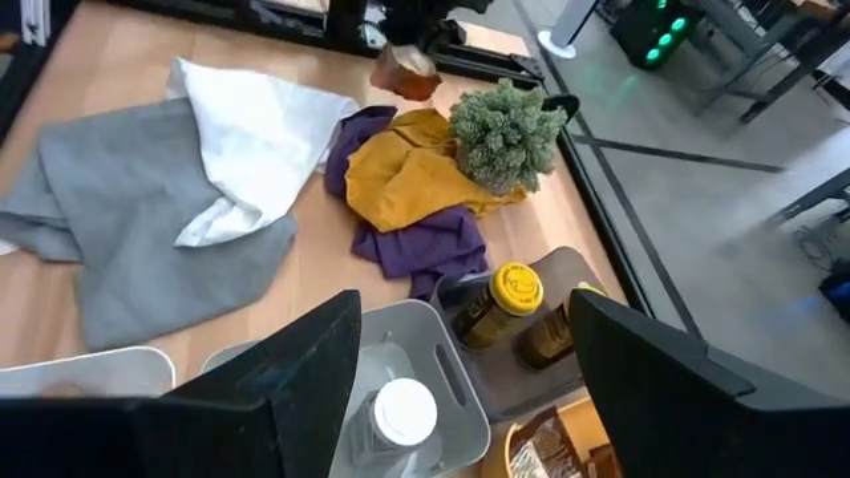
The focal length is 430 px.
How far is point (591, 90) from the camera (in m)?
3.330
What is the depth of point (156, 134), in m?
0.466
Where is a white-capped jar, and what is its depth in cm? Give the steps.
Location: (393, 420)
Opposite edges: (369, 396), (409, 451)
Span in pixels = √((409 − 369)² + (451 − 396)²) = 68 px
Actual span ≈ 4.5 cm
Distance from the camera = focal length × actual span ÷ span in pixels = 430 × 4.5 ÷ 68 = 28.5 cm
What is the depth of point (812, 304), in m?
2.641
